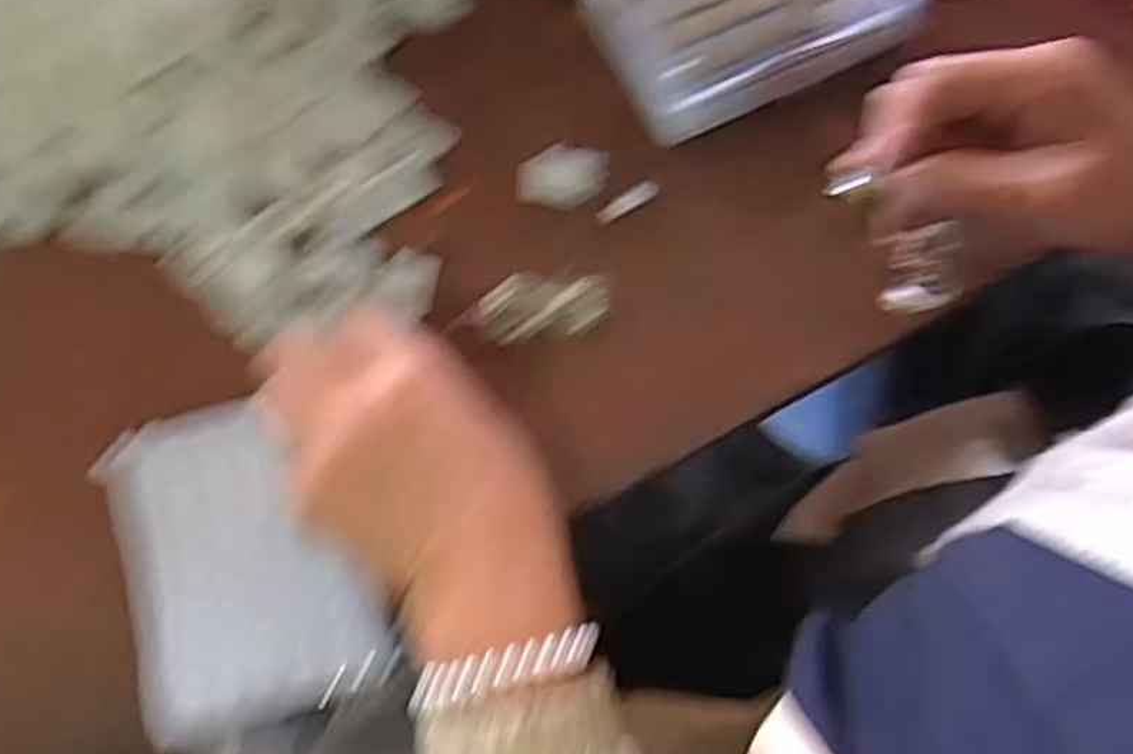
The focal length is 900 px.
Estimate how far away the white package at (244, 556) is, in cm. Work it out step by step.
Endpoints: (183, 414), (287, 717)
True size ≈ 13.9 cm
Size in pixels = √((287 − 183)² + (717 − 414)²) = 320 px
Depth = focal length × true size ÷ size in pixels = 900 × 13.9 ÷ 320 = 39.1 cm
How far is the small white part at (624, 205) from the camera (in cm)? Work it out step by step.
Endpoints: (597, 219), (658, 187)
True size ≈ 3.4 cm
Size in pixels = √((658 − 597)² + (219 − 187)²) = 69 px
Depth = focal length × true size ÷ size in pixels = 900 × 3.4 ÷ 69 = 44.3 cm
